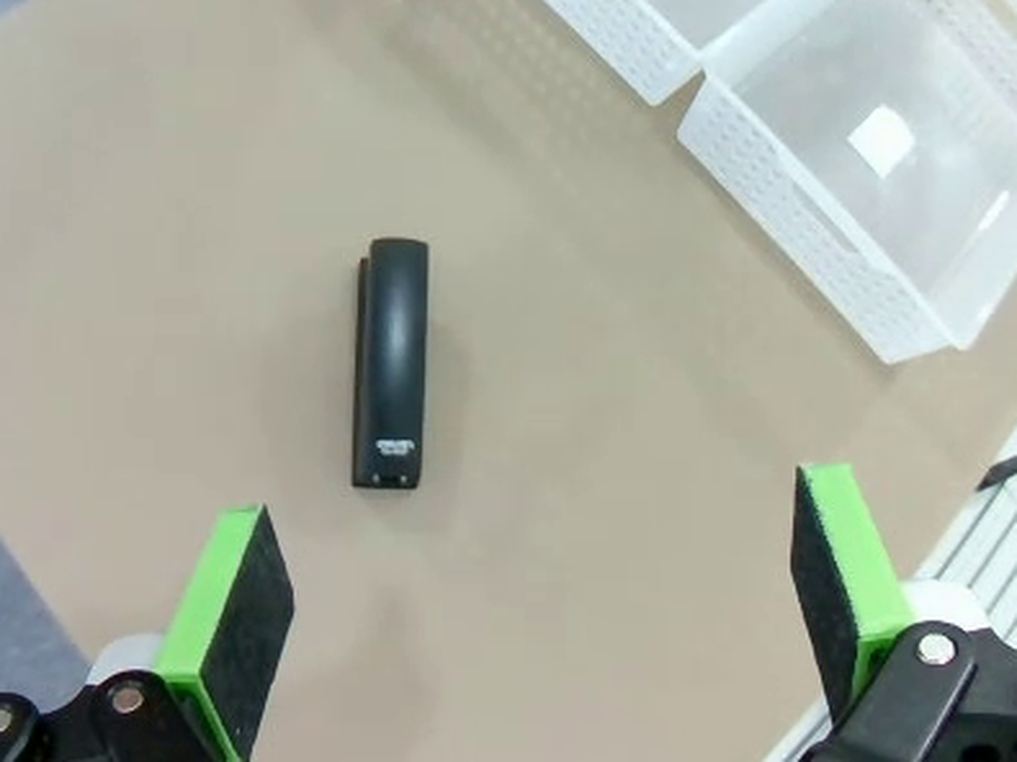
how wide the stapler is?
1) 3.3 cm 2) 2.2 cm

1)

